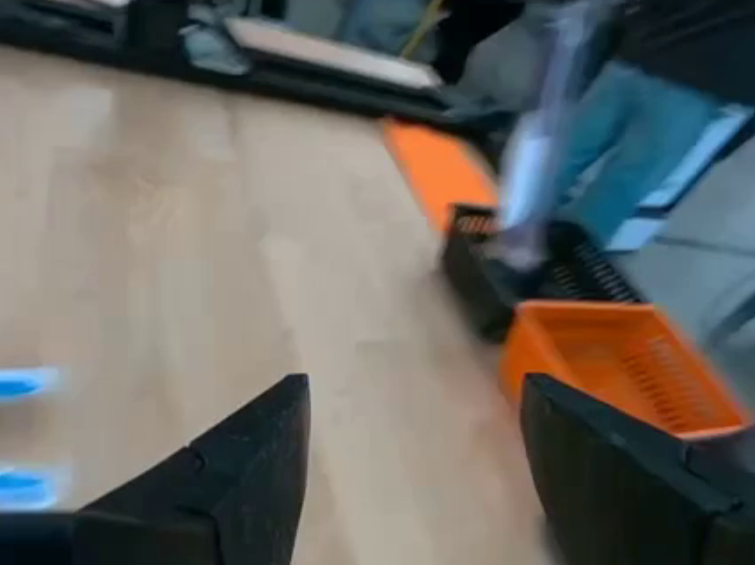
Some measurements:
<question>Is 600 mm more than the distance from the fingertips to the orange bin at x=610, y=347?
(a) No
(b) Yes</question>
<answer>(b) Yes</answer>
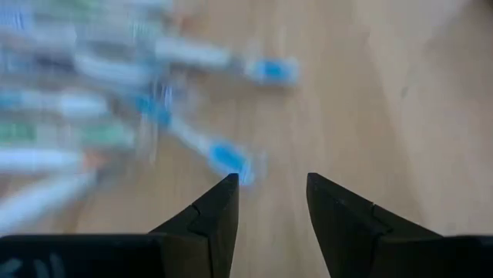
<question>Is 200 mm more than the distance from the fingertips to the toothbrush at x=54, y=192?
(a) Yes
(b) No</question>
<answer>(a) Yes</answer>
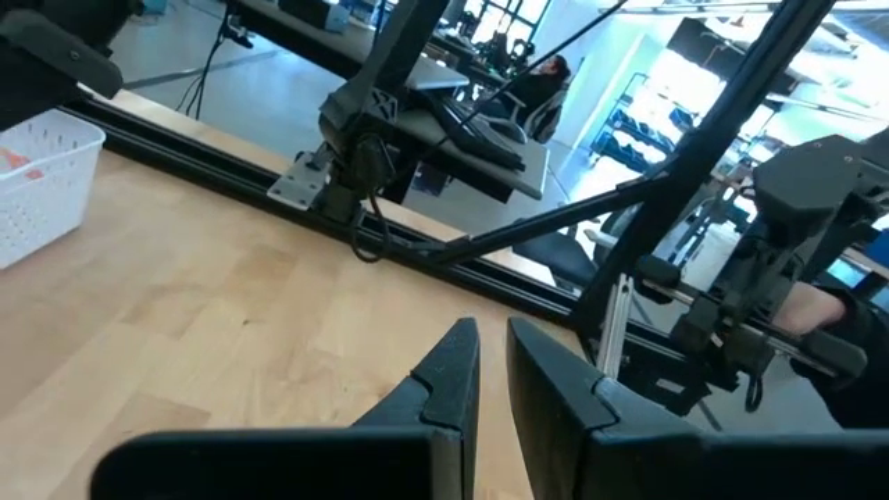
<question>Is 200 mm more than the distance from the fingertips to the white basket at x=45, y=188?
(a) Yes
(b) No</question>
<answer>(b) No</answer>
